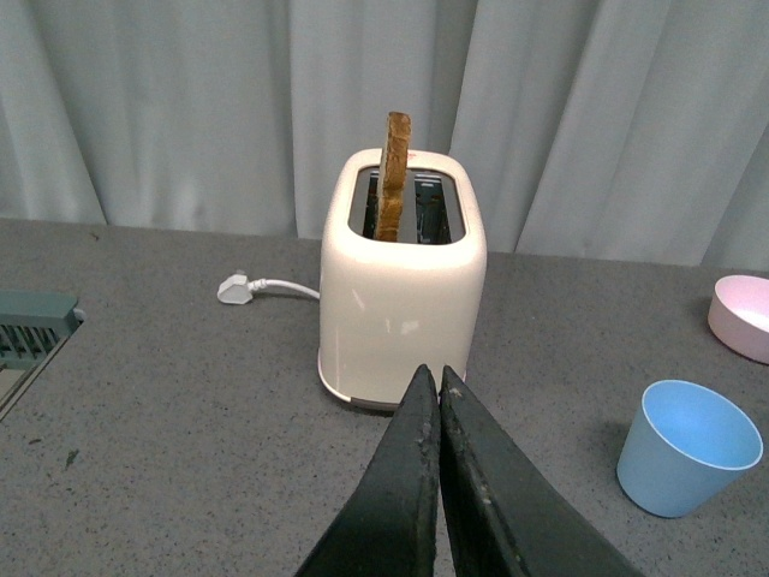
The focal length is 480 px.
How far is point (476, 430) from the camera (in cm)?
7.8
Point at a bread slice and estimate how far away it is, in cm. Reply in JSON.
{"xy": [391, 183], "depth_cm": 32.8}
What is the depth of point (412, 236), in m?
0.360
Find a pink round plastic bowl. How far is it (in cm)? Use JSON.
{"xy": [738, 317], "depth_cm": 51.1}
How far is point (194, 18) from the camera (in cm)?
51.0
